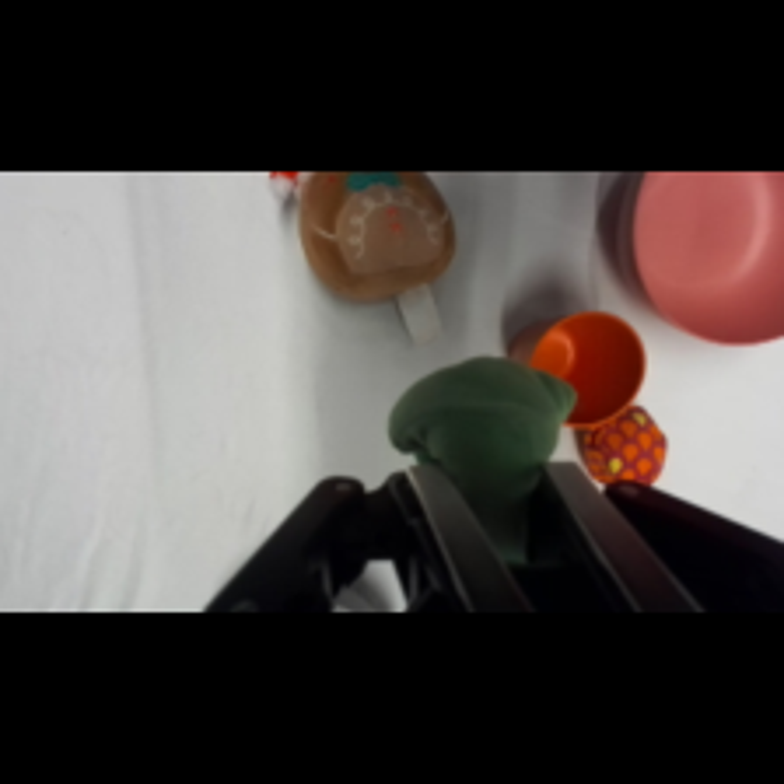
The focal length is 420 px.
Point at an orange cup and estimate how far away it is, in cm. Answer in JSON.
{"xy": [600, 355], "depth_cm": 32.5}
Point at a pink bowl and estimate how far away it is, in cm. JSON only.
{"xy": [708, 246], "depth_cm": 34.1}
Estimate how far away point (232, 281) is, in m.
0.340
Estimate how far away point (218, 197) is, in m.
0.326
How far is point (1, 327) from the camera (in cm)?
34.2
